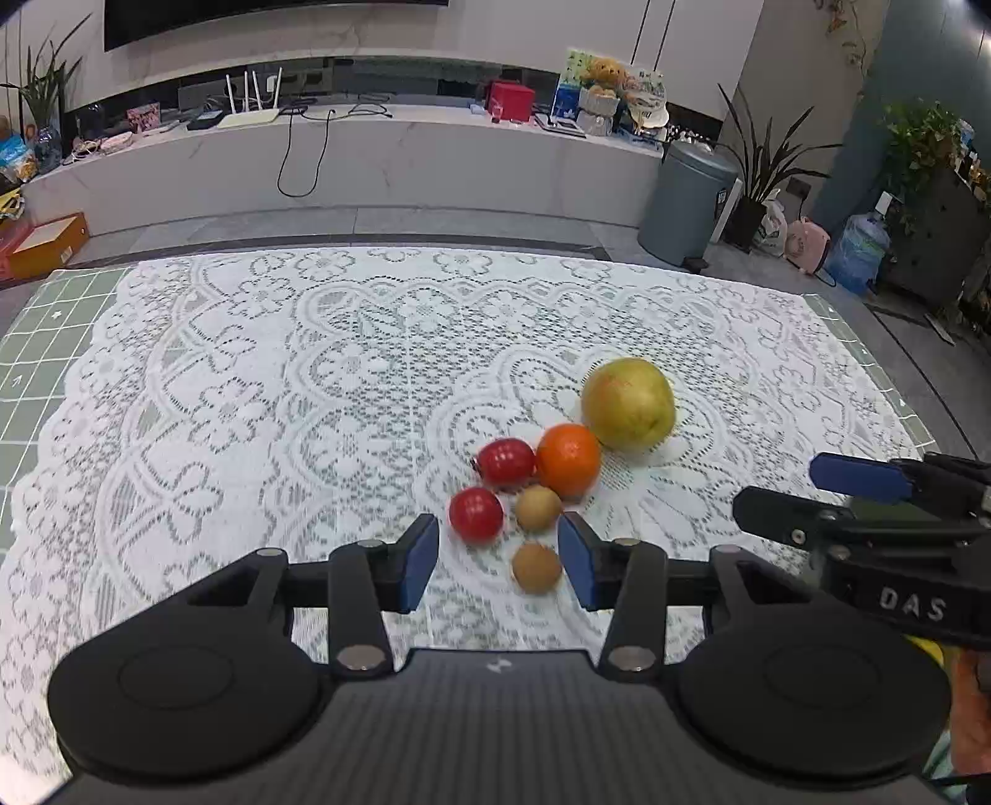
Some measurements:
- How far should the jaws open to grab the small red fruit at x=476, y=509, in feet? Answer in JSON.
- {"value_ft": 0.1}
- The grey bin at x=697, y=180 or the small red fruit at x=476, y=509, farther from camera? Answer in JSON.
- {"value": "grey bin"}
